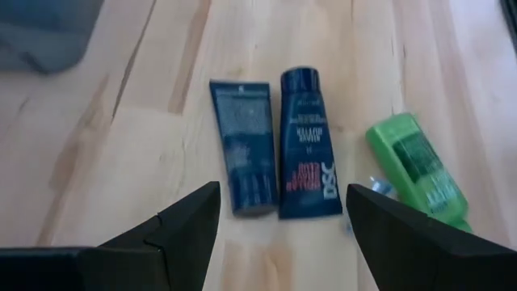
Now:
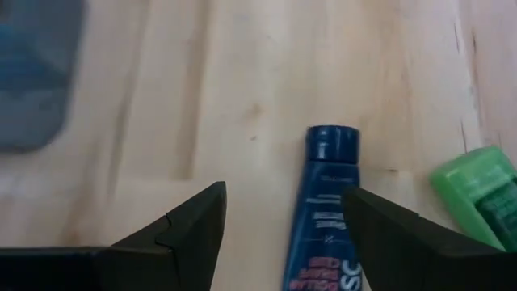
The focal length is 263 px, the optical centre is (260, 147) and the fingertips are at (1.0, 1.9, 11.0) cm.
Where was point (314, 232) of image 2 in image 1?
[298, 143]
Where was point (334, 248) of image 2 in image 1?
[314, 155]
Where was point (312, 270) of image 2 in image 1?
[300, 172]
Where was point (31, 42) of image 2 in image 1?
out of view
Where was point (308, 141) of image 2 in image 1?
[282, 83]
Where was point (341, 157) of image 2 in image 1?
[308, 87]
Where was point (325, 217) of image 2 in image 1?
[304, 132]
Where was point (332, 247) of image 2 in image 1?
[312, 154]
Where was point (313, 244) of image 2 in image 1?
[298, 152]
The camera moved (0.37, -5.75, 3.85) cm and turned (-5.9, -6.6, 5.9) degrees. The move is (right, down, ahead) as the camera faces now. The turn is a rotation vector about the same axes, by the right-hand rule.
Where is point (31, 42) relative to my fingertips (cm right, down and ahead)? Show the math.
Match in image 1: out of view, so can't triangulate
Depth ≈ 16.7 cm
Right of the camera ≈ -14.8 cm
Down from the camera ≈ -6.8 cm
Offset = (right, down, depth) − fingertips = (-14.8, -6.8, 16.7) − (1.0, 1.9, 11.0) = (-15.8, -8.7, 5.7) cm
Would the fingertips close on that exact spot? no
